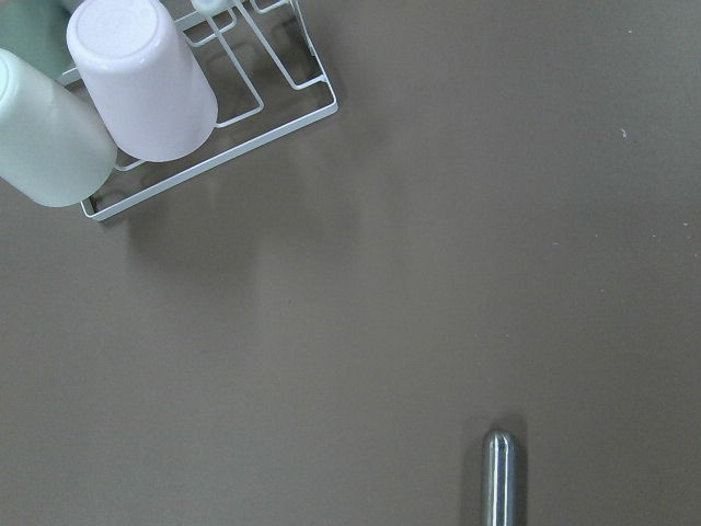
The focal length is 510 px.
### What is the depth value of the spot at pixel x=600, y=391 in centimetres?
About 38.0 cm.

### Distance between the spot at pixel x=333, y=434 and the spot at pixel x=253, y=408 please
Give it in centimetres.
About 6.6 cm.

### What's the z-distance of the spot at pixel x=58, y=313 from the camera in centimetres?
About 42.4 cm.

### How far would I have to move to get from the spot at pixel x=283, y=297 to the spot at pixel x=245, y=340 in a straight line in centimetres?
About 4.5 cm.

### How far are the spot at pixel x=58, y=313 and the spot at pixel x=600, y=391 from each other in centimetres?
About 43.6 cm.

